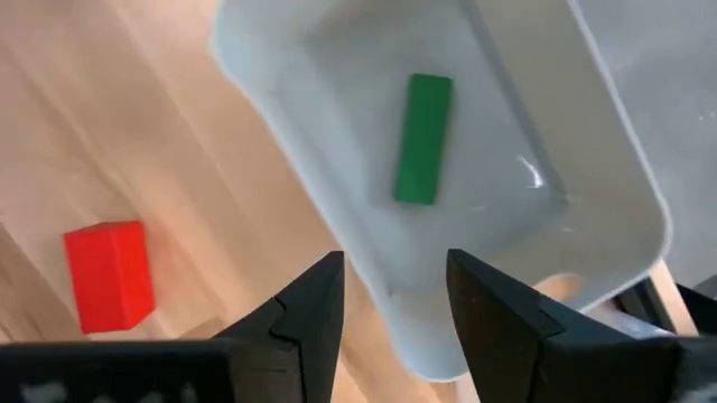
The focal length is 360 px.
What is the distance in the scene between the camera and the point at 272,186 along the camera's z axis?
0.234m

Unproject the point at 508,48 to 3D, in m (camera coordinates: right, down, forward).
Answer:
(0.082, -0.089, 0.208)

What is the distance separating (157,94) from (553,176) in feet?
0.830

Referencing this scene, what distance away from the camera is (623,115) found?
0.513 feet

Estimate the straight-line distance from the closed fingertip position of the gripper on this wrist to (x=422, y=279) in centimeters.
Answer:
14.0

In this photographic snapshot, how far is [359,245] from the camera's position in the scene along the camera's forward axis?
23.2 centimetres

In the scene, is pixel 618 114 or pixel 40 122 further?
pixel 40 122

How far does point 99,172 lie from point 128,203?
0.026 metres

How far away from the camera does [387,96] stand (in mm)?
227

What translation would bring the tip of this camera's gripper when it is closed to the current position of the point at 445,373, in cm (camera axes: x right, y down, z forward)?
(2.6, 6.1, 5.9)

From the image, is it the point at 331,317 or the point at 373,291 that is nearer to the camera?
the point at 331,317

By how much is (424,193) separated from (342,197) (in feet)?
0.169

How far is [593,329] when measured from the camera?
61 mm

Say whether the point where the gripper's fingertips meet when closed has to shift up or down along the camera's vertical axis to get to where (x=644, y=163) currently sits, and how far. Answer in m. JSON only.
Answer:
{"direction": "up", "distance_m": 0.035}

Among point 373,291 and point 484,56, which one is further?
point 484,56

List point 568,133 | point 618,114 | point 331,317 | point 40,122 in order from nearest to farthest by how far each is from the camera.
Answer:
point 331,317, point 618,114, point 568,133, point 40,122

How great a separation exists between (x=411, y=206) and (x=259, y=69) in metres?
0.122

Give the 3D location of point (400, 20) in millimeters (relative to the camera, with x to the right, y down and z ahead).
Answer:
(21, -111, 220)

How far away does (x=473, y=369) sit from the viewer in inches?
3.39

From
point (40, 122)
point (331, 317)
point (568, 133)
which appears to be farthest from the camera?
point (40, 122)

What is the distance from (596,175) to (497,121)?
0.066m

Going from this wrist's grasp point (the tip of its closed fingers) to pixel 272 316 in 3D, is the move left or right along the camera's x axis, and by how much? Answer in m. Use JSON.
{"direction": "left", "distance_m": 0.028}

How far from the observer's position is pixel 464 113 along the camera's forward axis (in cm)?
23.0

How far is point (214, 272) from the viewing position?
24.0cm

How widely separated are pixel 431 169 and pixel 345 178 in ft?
0.178

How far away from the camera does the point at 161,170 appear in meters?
0.229

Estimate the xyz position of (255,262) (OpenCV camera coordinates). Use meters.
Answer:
(-0.073, 0.040, 0.240)
